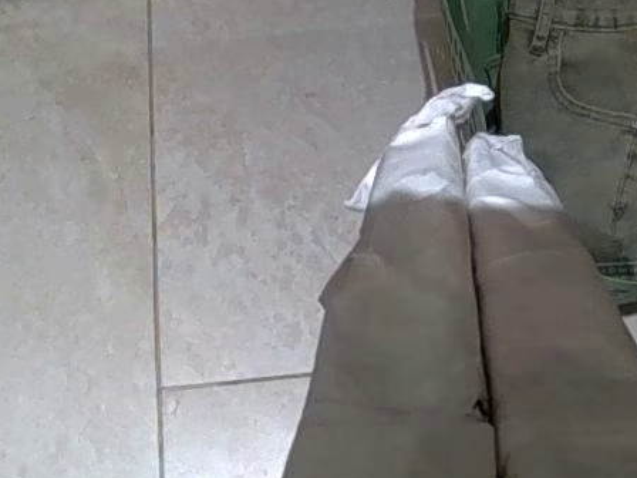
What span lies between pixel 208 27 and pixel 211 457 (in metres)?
0.383

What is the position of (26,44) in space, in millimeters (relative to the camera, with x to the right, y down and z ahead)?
(-270, -181, 863)

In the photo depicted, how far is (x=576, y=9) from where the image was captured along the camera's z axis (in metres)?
0.696

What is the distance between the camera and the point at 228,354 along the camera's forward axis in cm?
77.7

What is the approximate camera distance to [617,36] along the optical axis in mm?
693

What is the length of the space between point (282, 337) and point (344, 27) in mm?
287

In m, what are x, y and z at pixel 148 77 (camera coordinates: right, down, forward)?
(-0.154, -0.148, 0.844)

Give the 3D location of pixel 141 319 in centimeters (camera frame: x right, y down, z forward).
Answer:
(-14.8, 6.6, 79.1)

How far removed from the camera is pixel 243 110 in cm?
82.7

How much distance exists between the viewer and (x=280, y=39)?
84.0 centimetres

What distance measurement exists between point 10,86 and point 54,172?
98mm

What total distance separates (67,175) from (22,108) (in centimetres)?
8.0

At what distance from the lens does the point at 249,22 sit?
847mm

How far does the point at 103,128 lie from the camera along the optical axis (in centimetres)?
83.7

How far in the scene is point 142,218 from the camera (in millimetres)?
812

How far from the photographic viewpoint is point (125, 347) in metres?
0.788
